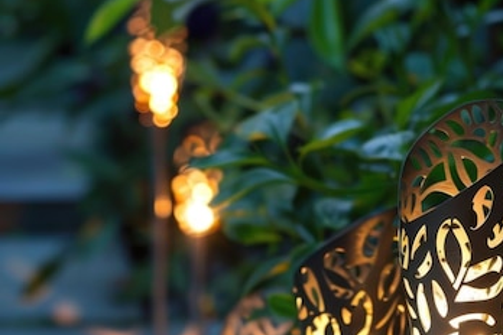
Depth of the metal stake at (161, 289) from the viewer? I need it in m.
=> 2.69
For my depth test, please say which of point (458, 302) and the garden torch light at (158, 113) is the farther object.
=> garden torch light at (158, 113)
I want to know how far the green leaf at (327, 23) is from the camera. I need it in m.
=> 1.88
